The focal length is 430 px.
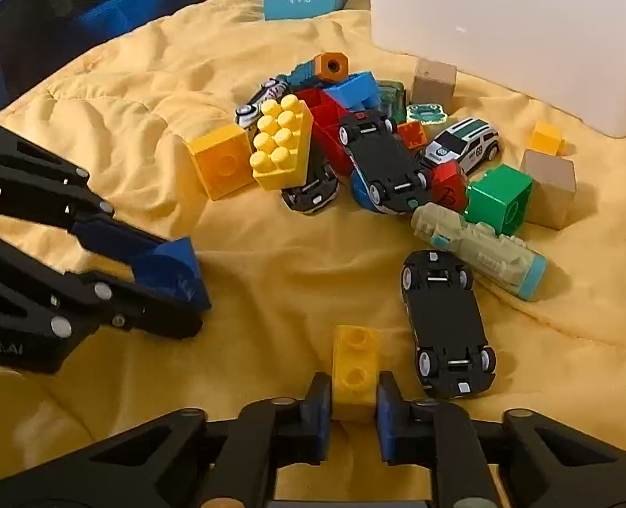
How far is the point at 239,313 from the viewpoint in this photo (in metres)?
0.19

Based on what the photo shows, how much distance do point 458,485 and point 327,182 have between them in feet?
0.59

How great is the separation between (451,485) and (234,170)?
208mm

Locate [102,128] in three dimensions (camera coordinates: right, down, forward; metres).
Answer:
(-0.166, -0.100, 0.298)

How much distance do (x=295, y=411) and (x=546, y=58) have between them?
0.987 feet

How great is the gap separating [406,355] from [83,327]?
0.402 ft

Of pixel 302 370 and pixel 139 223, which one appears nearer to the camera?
pixel 302 370

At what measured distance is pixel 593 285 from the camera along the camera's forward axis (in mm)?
174

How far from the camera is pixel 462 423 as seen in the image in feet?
0.28

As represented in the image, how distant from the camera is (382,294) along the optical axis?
0.612 ft

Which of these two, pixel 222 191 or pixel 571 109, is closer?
pixel 222 191

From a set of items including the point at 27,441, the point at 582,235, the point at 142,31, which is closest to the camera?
the point at 27,441

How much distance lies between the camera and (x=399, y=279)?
19.0 cm

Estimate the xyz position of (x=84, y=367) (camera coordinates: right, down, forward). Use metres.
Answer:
(-0.104, 0.049, 0.169)

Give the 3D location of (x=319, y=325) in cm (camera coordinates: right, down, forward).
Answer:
(0.3, 3.0, 17.9)

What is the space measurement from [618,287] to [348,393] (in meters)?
0.15

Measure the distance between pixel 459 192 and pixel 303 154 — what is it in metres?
0.08

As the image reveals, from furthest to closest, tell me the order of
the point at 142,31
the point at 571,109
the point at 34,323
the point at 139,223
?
the point at 142,31
the point at 571,109
the point at 139,223
the point at 34,323

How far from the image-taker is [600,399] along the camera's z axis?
0.14m

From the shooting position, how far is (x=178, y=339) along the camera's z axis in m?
0.18

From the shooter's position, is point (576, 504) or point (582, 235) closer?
point (576, 504)

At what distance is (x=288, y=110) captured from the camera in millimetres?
225

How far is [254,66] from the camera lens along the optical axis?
0.33 m
